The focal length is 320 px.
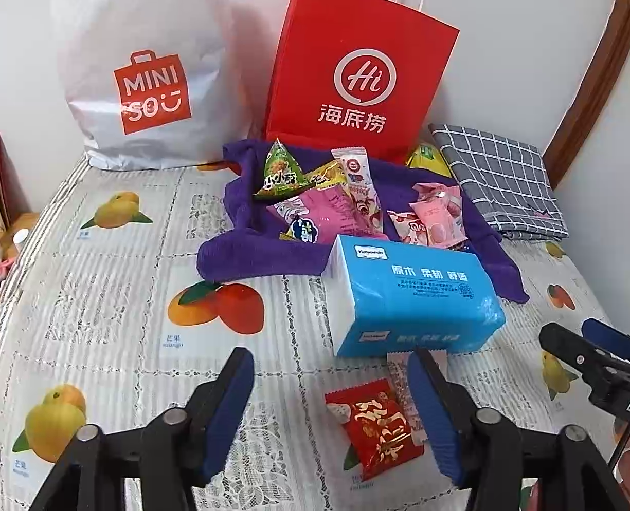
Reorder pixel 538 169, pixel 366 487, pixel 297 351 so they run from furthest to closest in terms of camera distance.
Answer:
1. pixel 538 169
2. pixel 297 351
3. pixel 366 487

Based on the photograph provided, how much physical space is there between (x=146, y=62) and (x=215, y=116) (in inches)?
4.57

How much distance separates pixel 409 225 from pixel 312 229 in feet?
0.440

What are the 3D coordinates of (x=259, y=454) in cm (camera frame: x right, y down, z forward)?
(-3.8, 13.1, 17.7)

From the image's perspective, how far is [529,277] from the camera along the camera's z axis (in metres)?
0.403

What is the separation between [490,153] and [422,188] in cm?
26.5

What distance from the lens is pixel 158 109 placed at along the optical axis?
318 millimetres

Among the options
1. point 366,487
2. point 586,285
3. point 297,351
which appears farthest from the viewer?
point 586,285

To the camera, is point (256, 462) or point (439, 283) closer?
point (256, 462)

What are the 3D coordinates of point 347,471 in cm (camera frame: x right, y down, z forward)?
(2.0, 14.6, 17.8)

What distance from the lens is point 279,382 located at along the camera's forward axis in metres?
0.221

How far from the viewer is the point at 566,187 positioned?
609 millimetres

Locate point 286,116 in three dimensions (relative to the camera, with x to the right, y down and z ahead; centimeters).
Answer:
(-4.1, -19.1, 40.2)

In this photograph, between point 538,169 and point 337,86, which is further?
point 538,169

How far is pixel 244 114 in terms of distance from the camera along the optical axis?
15.58 inches

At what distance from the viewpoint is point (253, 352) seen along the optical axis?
235mm

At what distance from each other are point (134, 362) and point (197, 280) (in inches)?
3.73

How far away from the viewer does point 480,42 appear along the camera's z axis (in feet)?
1.416

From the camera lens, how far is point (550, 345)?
0.494 ft

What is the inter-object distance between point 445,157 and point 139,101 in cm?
47.3

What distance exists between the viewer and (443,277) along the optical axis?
25.8 cm

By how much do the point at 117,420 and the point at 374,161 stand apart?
1.455 feet

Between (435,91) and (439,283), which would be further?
(435,91)
